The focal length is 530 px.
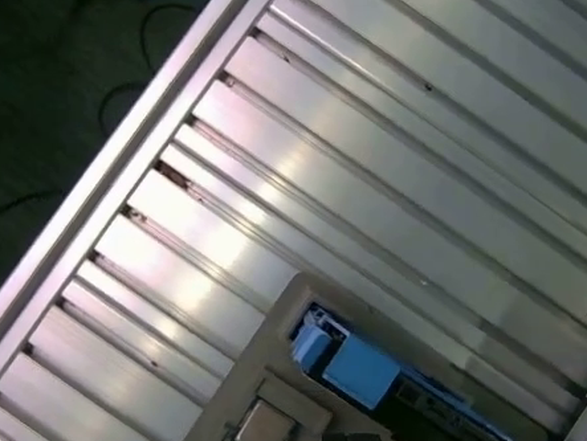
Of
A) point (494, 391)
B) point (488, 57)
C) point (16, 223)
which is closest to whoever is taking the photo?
point (494, 391)

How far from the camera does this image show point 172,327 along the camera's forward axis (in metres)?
0.37

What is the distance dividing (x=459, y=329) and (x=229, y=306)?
16.6 cm

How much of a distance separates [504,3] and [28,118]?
112.8 cm

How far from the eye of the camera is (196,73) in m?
0.39

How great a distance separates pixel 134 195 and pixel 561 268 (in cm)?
31.4

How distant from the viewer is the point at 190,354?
1.218 ft

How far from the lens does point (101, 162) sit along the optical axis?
15.10 inches

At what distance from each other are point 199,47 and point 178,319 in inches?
7.80

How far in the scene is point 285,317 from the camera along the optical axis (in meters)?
0.36

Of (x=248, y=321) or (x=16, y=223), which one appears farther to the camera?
(x=16, y=223)

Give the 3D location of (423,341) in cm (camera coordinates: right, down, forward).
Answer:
(9.3, 8.7, 37.1)

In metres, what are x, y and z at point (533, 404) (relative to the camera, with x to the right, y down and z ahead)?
(0.174, 0.134, 0.365)

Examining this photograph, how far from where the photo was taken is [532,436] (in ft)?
1.17

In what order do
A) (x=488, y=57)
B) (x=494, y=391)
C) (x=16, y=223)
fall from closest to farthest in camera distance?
1. (x=494, y=391)
2. (x=488, y=57)
3. (x=16, y=223)

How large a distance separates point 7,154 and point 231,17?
1021 millimetres

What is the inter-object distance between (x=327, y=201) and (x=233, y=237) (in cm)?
7.2

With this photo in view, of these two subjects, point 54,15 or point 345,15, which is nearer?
point 345,15

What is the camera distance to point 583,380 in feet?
1.20

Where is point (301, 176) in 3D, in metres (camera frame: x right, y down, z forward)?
(0.006, -0.031, 0.384)

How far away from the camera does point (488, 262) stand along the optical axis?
37.9 cm

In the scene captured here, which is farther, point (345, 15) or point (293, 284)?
point (345, 15)

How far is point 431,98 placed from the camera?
391 millimetres
